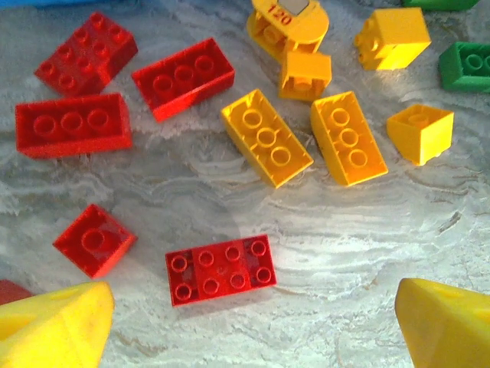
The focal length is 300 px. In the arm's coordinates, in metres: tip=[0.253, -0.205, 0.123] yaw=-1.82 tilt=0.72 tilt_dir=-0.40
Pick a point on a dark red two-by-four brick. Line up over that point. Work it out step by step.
Dark red two-by-four brick: at (220, 270)
Spot straight below the gripper: (232, 282)
Gap right in the image ≈ -0.007 m
Gap up in the image ≈ 0.007 m
Image right, in the arm's axes = (cos(yaw), sin(yaw)) = (cos(-1.82), sin(-1.82)) = (-0.247, -0.969)
Image up, in the arm's axes = (-sin(yaw), cos(yaw)) = (0.969, -0.247)
Move = gap right × image right + gap up × image up = -0.007 × (-0.247, -0.969) + 0.007 × (0.969, -0.247) = (0.009, 0.005) m
Goal = tip + move = (0.253, -0.205) + (0.009, 0.005) = (0.262, -0.200) m
Distance to move = √(0.009² + 0.005²) = 0.010 m
Lined up to begin with (within 0.02 m)? 0.010 < 0.02, so yes
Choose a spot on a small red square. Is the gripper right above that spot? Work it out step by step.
Small red square: at (94, 240)
Spot straight below the gripper: (232, 282)
Gap right in the image ≈ -0.081 m
Gap up in the image ≈ 0.024 m
Image right, in the arm's axes = (cos(yaw), sin(yaw)) = (cos(-1.82), sin(-1.82)) = (-0.247, -0.969)
Image up, in the arm's axes = (-sin(yaw), cos(yaw)) = (0.969, -0.247)
Move = gap right × image right + gap up × image up = -0.081 × (-0.247, -0.969) + 0.024 × (0.969, -0.247) = (0.043, 0.073) m
Goal = tip + move = (0.253, -0.205) + (0.043, 0.073) = (0.296, -0.132) m
Distance to move = √(0.043² + 0.073²) = 0.085 m
Lined up (within 0.02 m)? 0.085 ≥ 0.02, so no
